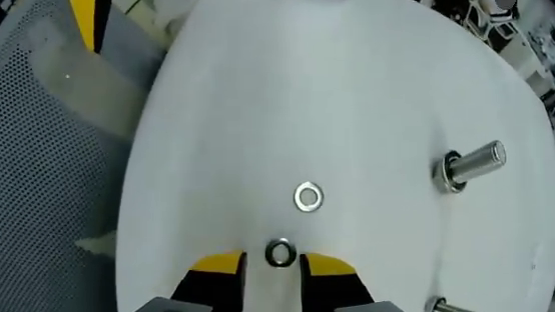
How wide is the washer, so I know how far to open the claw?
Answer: Around 0.019 m.
